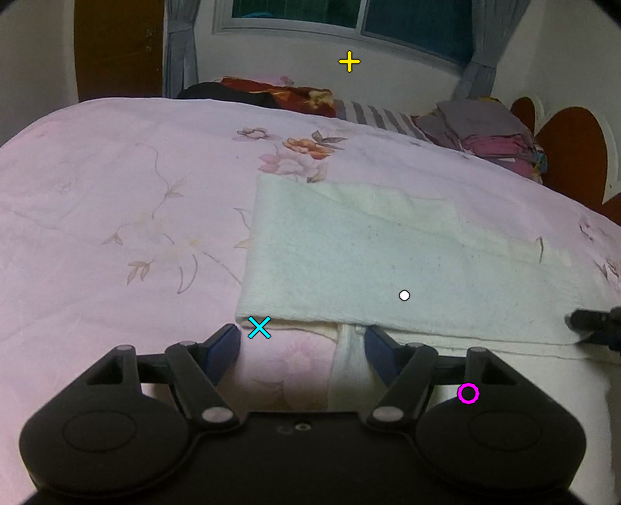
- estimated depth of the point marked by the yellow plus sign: 140.7 centimeters
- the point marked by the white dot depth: 18.0 centimeters
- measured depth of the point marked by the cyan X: 15.3 centimeters
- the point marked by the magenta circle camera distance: 6.3 centimeters
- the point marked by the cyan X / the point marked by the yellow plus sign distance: 179.6 centimeters
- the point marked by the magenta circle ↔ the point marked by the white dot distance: 12.0 centimeters
